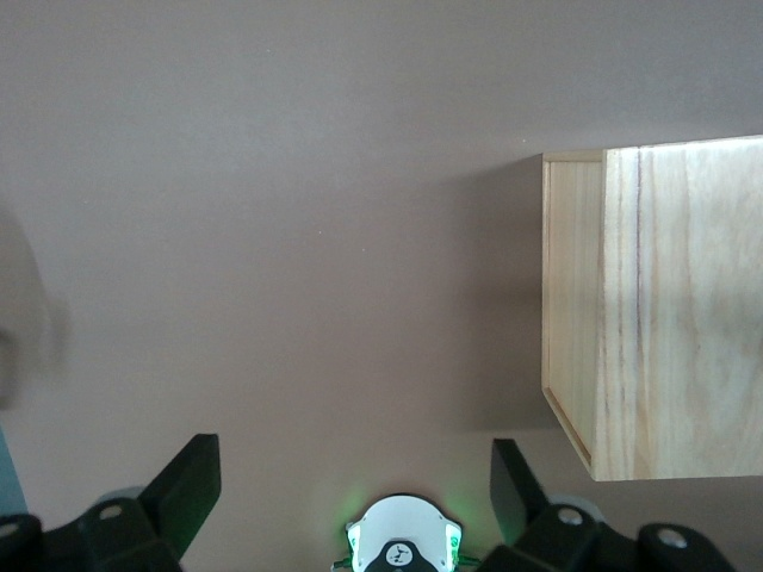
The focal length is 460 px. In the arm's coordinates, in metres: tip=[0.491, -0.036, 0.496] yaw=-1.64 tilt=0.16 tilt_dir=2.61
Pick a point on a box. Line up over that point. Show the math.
Box: pixel (667, 310)
Where the gripper would land: (402, 254)
Error right in the image ≈ 0.260 m
Error up in the image ≈ -0.025 m
Image right, in the arm's axes = (cos(yaw), sin(yaw)) = (cos(-1.64), sin(-1.64)) = (-0.069, -0.998)
Image up, in the arm's axes = (-sin(yaw), cos(yaw)) = (0.998, -0.069)
Move = error right × image right + error up × image up = 0.260 × (-0.069, -0.998) + (-0.025) × (0.998, -0.069) = (-0.043, -0.258) m
New position = tip + move = (0.491, -0.036) + (-0.043, -0.258) = (0.448, -0.294) m
Distance to move = √((-0.043)² + (-0.258)²) = 0.262 m
Lined up already (within 0.02 m)? 0.262 ≥ 0.02, so no
